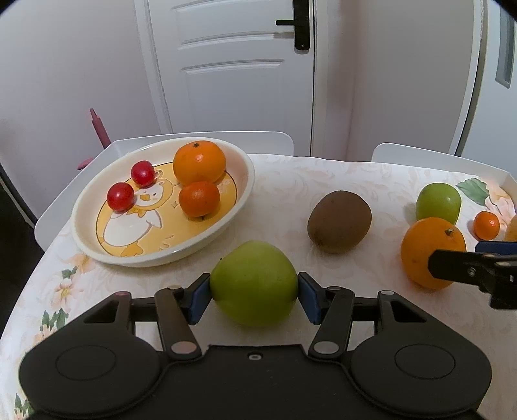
Would you mind estimating how wide the green apple located at (254, 283) is (inches)? Roughly is fine. Format: JSON -> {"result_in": 2}
For this photo, is the green apple located at (254, 283) or the bowl located at (155, 232) closer to the camera? Format: JSON -> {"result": "green apple"}
